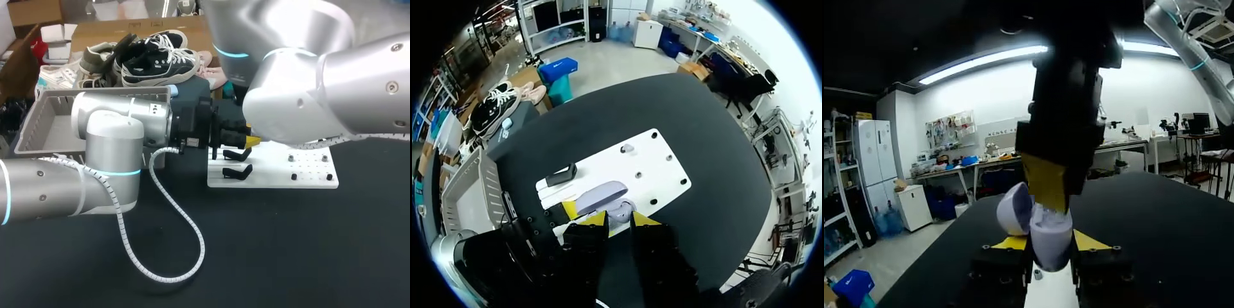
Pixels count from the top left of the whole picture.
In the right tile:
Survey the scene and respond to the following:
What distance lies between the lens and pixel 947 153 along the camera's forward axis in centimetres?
329.5

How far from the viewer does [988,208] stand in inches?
21.86

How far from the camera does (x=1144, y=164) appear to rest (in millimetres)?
2214

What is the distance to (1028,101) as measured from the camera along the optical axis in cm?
311.0

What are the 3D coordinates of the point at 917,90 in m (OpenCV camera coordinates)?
(-2.589, -1.448, 3.335)

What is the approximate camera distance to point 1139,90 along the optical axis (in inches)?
107.85

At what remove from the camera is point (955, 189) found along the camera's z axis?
3.104 metres

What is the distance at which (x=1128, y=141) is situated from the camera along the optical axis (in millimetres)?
2158

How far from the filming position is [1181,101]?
8.611 feet

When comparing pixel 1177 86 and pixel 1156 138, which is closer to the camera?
pixel 1156 138

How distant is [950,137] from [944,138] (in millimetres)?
151

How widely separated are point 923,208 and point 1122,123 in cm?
341.9

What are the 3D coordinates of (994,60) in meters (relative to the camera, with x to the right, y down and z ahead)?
(-0.691, -1.736, 3.007)

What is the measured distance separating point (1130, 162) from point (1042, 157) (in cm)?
314.9

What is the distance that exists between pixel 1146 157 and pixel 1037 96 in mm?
2643

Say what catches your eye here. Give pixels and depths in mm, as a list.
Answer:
- lilac case [1050, 240]: 90 mm

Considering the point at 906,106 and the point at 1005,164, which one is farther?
the point at 906,106
